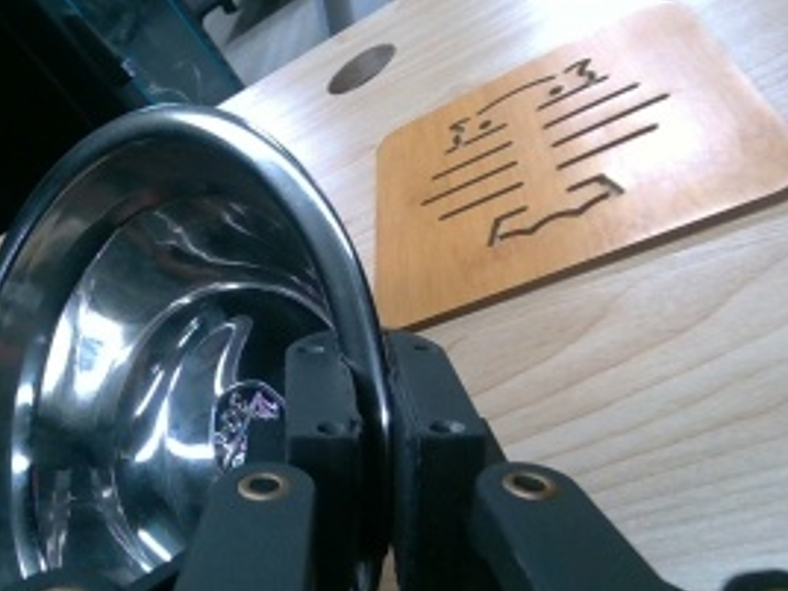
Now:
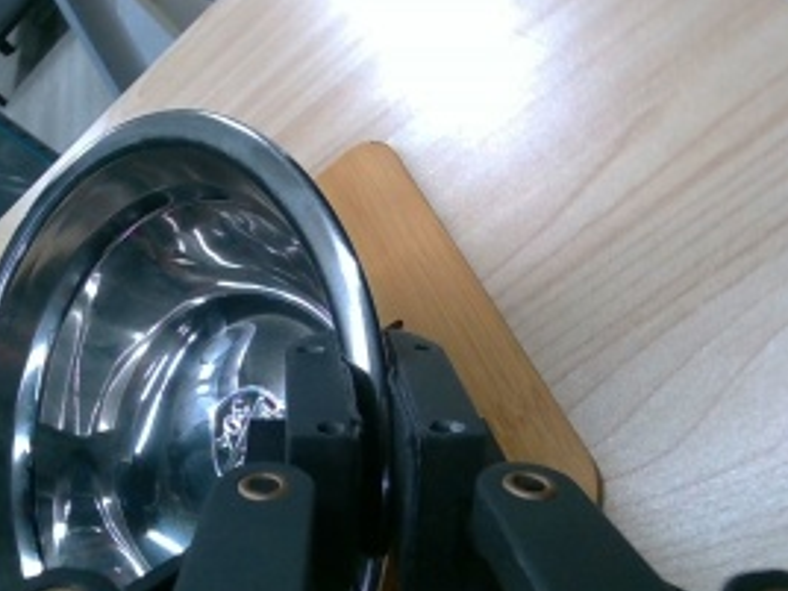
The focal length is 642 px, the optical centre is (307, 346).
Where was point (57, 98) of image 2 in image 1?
[264, 57]
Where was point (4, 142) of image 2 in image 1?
[215, 78]
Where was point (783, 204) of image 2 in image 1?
out of view
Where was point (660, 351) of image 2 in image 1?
out of view
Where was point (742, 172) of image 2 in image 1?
out of view
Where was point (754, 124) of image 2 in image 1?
out of view
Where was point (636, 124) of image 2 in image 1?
out of view
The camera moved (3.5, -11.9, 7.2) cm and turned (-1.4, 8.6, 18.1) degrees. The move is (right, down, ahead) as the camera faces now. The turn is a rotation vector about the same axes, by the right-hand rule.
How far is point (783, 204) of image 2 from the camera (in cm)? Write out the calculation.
Match in image 1: out of view, so can't triangulate
Depth ≈ 12.5 cm
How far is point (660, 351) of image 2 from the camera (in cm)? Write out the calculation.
Match in image 1: out of view, so can't triangulate
Depth ≈ 12.7 cm
